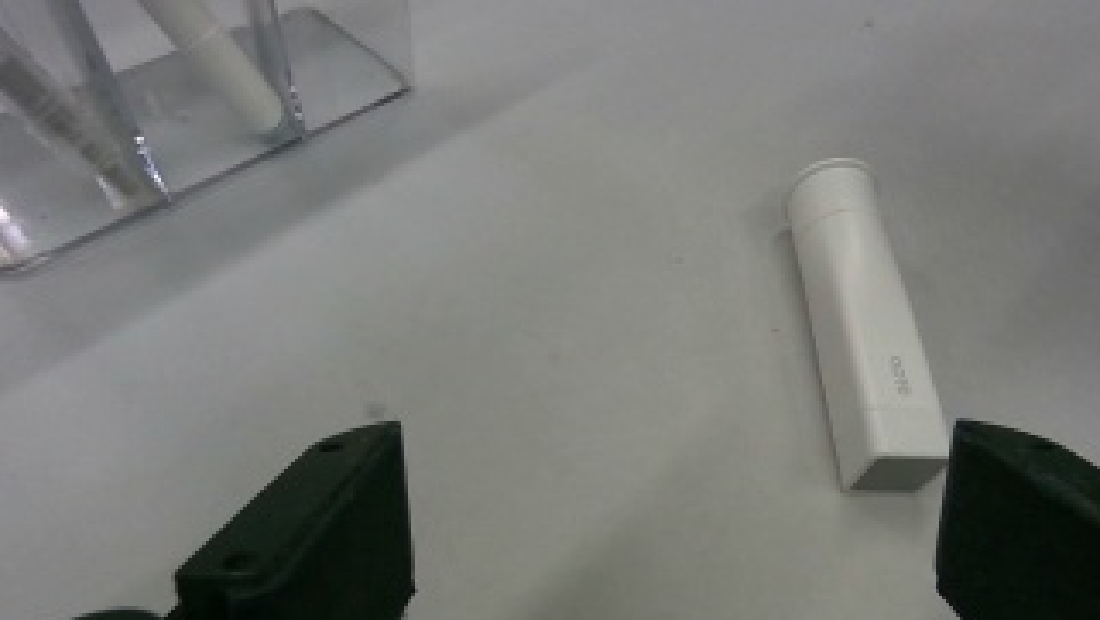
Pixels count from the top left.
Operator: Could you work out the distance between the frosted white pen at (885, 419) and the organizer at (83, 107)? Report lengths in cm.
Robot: The actual distance between the frosted white pen at (885, 419) and the organizer at (83, 107) is close to 19.0 cm.
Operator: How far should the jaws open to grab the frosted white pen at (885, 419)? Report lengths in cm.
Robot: To grasp the frosted white pen at (885, 419), the gripper must open about 2.4 cm.
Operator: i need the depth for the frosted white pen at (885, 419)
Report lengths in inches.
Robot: The frosted white pen at (885, 419) appears at a camera distance of 6.4 in.
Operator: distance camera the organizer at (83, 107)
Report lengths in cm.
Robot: Seen from the camera, the organizer at (83, 107) lies at a depth of 16.3 cm.
